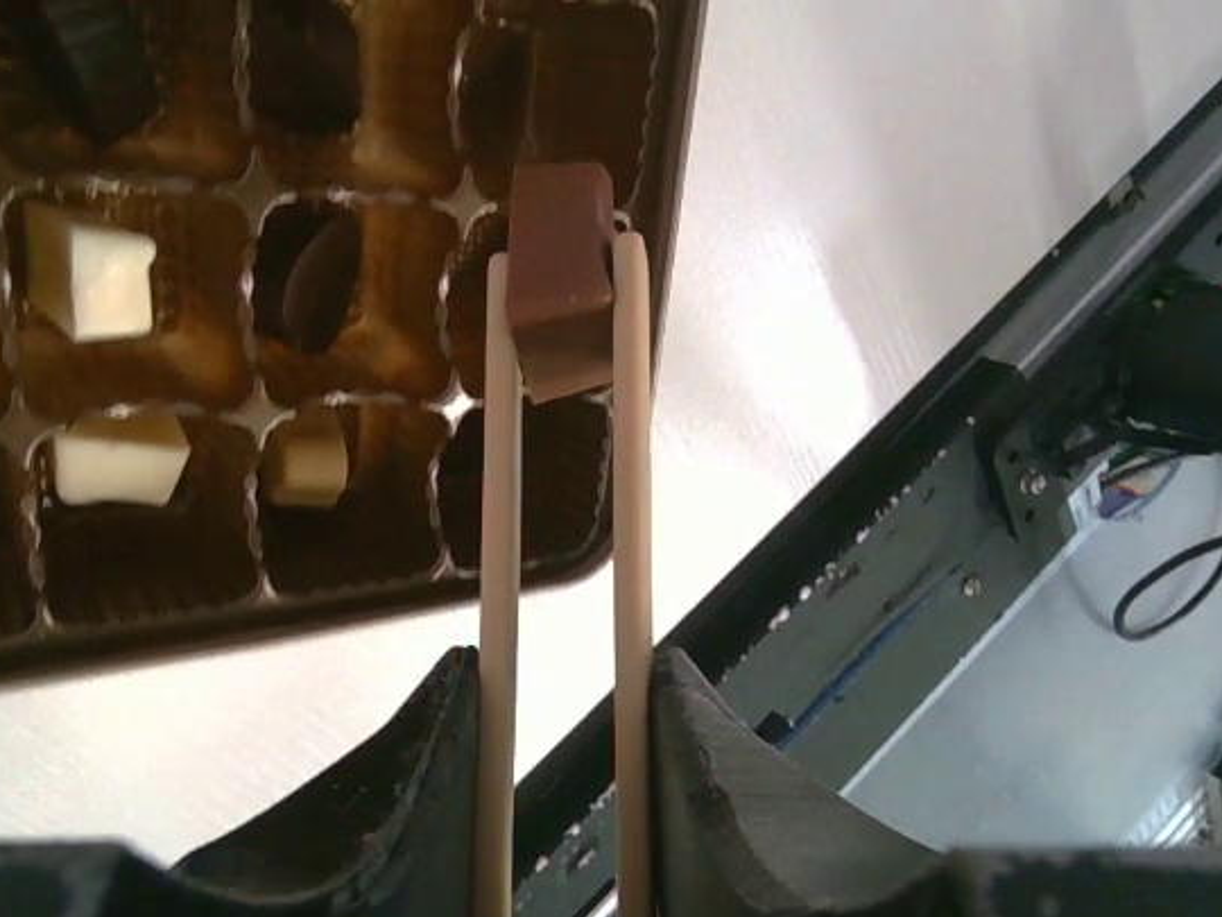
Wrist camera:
Give your best guess for how wide the brown chocolate near (555, 250) is. Answer in a sentence. Side to side, the width of the brown chocolate near (555, 250) is about 1.5 centimeters.
Measure longest side of the brown chocolate near (555, 250). Answer in a sentence. Measured end to end, the brown chocolate near (555, 250) is approximately 3.6 centimeters.
